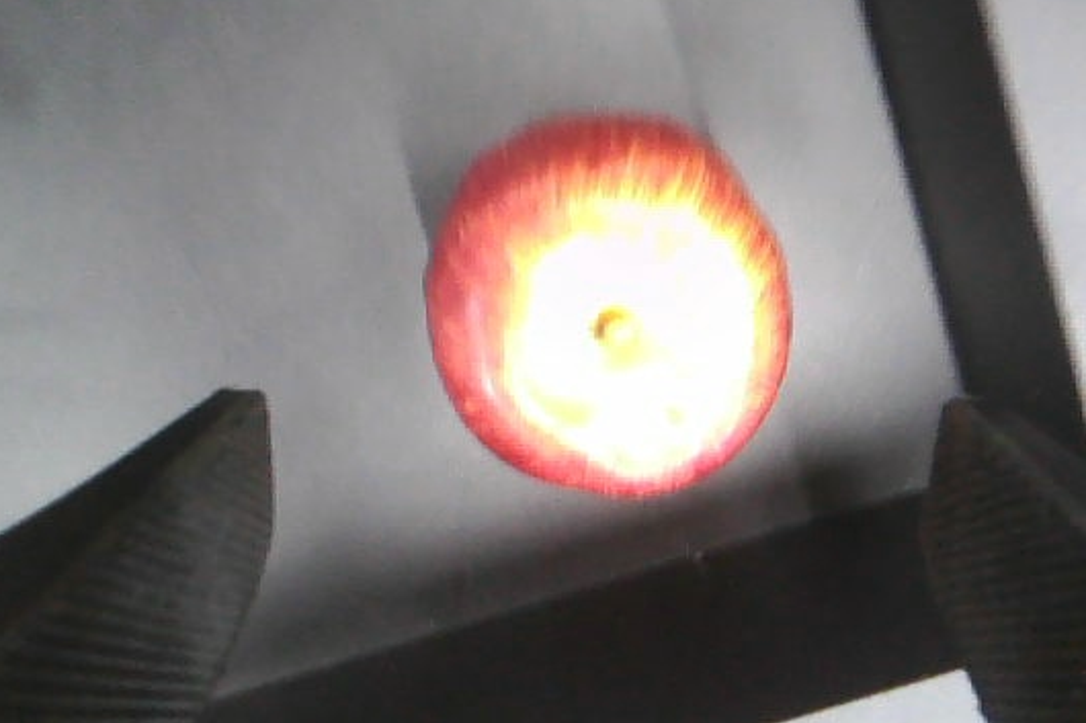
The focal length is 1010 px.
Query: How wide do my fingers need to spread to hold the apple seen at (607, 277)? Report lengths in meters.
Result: 0.070 m
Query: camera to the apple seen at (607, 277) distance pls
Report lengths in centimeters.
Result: 18.7 cm
